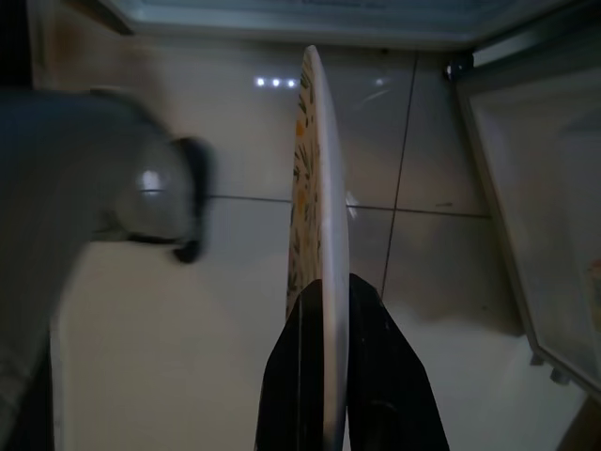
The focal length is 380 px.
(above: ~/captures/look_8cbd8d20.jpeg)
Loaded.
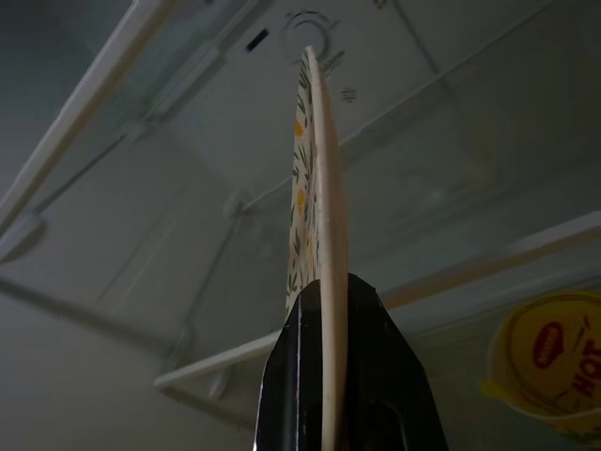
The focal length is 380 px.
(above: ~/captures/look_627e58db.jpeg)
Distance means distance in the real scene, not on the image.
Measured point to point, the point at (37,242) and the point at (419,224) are 42 cm apart.
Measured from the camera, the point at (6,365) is 28 cm away.
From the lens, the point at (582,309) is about 25 cm away.
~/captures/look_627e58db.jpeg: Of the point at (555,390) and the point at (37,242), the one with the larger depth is the point at (37,242).
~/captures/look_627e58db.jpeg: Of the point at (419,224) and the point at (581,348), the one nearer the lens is the point at (581,348).
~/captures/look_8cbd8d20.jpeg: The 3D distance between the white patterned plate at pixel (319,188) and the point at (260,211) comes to 55 cm.
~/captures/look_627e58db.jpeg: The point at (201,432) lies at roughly 35 cm from the camera.
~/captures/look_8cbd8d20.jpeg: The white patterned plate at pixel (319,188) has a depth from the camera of 9 cm.
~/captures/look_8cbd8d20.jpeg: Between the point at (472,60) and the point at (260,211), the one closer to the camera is the point at (472,60).
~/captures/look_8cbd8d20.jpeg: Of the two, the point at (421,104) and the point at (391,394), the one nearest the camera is the point at (391,394).
